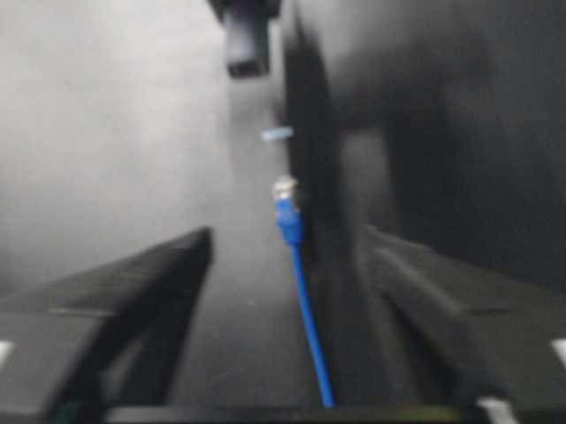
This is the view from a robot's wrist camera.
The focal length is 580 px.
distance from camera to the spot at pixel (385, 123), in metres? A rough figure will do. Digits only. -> 0.33
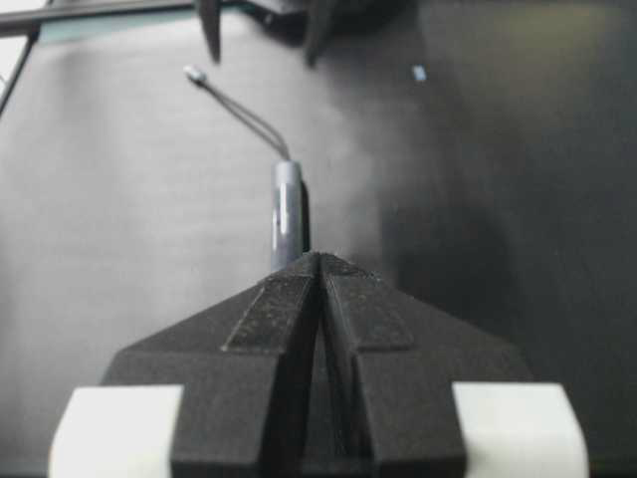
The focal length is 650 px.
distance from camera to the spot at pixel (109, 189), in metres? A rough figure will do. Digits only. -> 0.53
